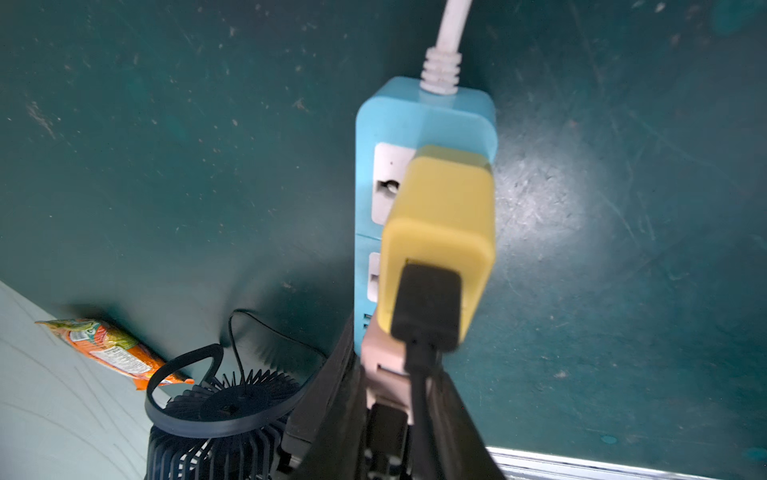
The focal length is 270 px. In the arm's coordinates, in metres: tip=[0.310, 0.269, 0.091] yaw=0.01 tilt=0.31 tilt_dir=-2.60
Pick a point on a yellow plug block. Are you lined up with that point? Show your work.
Yellow plug block: at (440, 224)
Where the gripper would land: (392, 386)
Gap right in the picture ≈ 0.009 m
Gap up in the picture ≈ 0.059 m
Picture right, in the arm's axes = (cos(yaw), sin(yaw)) = (cos(0.01), sin(0.01)) = (1.000, 0.010)
Picture up, in the arm's axes = (-sin(yaw), cos(yaw)) = (-0.010, 1.000)
Move = gap right · picture right + gap up · picture up = 0.009 · (1.000, 0.010) + 0.059 · (-0.010, 1.000) = (0.008, 0.059) m
Target = tip + move = (0.310, 0.269) + (0.008, 0.059) = (0.318, 0.328) m
Distance to move = √(0.008² + 0.059²) = 0.060 m
Lined up (within 0.02 m)? 0.060 ≥ 0.02, so no
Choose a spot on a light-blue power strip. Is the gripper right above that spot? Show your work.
Light-blue power strip: at (406, 117)
Where the gripper would land: (392, 386)
Gap right in the picture ≈ -0.008 m, ignoring height (the point only appears right of the landing spot because of the viewpoint)
Gap up in the picture ≈ 0.075 m
Picture right, in the arm's axes = (cos(yaw), sin(yaw)) = (cos(0.01), sin(0.01)) = (1.000, 0.010)
Picture up, in the arm's axes = (-sin(yaw), cos(yaw)) = (-0.010, 1.000)
Move = gap right · picture right + gap up · picture up = -0.008 · (1.000, 0.010) + 0.075 · (-0.010, 1.000) = (-0.009, 0.075) m
Target = tip + move = (0.310, 0.269) + (-0.009, 0.075) = (0.301, 0.344) m
Distance to move = √((-0.009)² + 0.075²) = 0.076 m
Lined up (within 0.02 m)? 0.076 ≥ 0.02, so no
